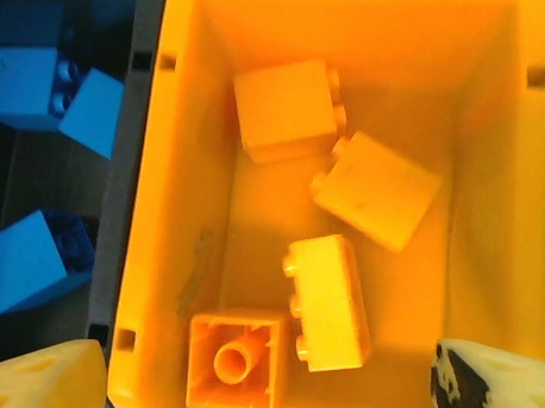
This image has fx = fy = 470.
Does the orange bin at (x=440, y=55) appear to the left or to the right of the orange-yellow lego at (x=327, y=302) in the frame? Right.
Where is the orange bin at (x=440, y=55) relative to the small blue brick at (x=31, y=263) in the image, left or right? Right.
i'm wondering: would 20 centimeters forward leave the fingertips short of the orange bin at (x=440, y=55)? No.
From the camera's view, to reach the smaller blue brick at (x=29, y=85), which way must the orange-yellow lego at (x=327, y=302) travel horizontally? Left.
